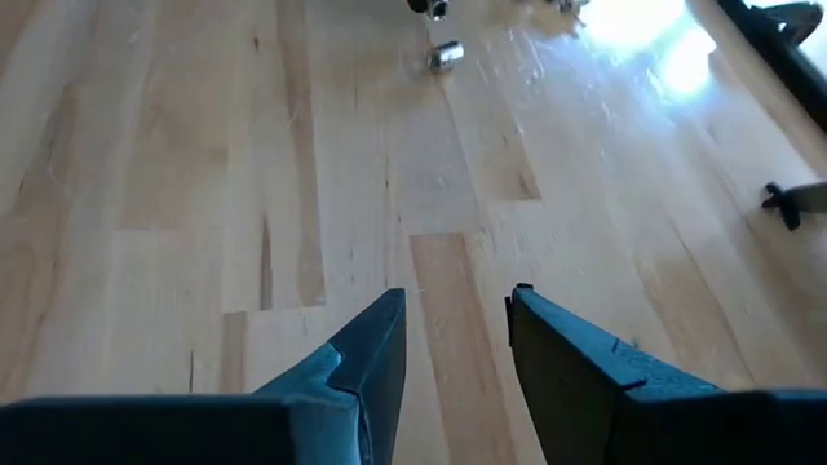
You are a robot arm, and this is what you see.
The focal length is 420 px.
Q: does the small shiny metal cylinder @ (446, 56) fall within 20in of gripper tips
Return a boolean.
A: true
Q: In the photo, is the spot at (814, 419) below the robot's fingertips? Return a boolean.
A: true
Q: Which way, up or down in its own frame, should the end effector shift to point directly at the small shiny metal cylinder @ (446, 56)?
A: up
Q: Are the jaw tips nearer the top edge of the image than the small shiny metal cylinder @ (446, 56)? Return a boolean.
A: false
